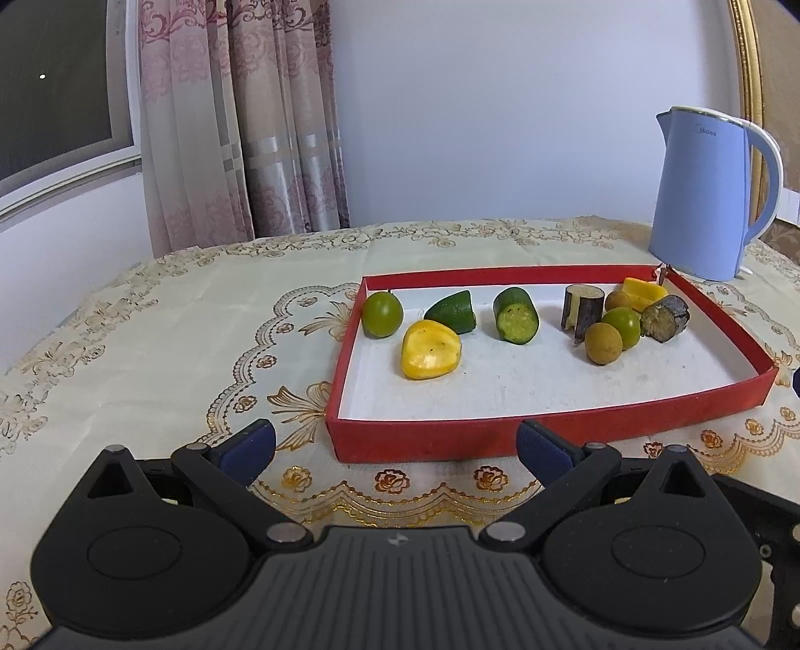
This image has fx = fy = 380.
**To place the brownish round fruit @ (604, 341) at the red tray @ (376, 438), which direction across the image would it travel, left or right?**
Left.

**When the brownish round fruit @ (604, 341) is moved to the blue kettle, is the motion up or down in the image?**
Up.

**Which horizontal direction in the frame leads the brownish round fruit @ (604, 341) to the green round fruit @ (381, 310)?**
Left.

**Is the blue kettle supposed to come closer to the camera or go farther from the camera to get to the red tray @ (376, 438)?**
Closer.

**is the green round fruit @ (381, 310) left or right of the blue kettle in this picture?**
Left.

**Starting from the green round fruit @ (381, 310), which way in the image do you go to reach the red tray @ (376, 438): up or down?**
Down.

**does moving the blue kettle to the brownish round fruit @ (604, 341) mean bringing it closer to the camera or farther from the camera?**
Closer.

